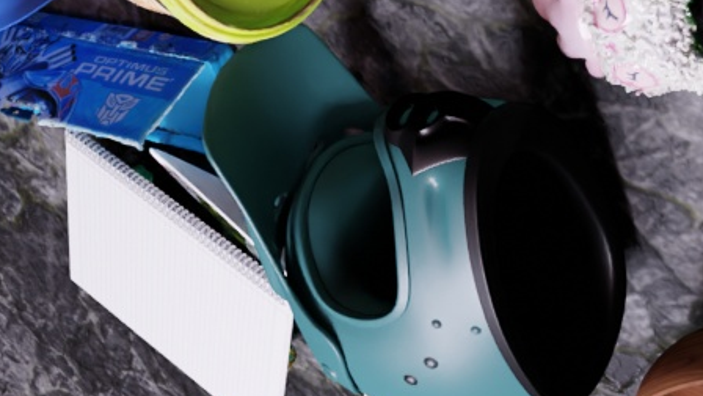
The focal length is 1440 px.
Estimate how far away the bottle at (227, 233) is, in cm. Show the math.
Opposite edges: (146, 147), (291, 354)
True span ≈ 20.8 cm
Span in the image = √((291 − 146)² + (354 − 147)²) = 253 px
Distance = focal length × true span / span in the image = 1440 × 20.8 / 253 = 118.4 cm
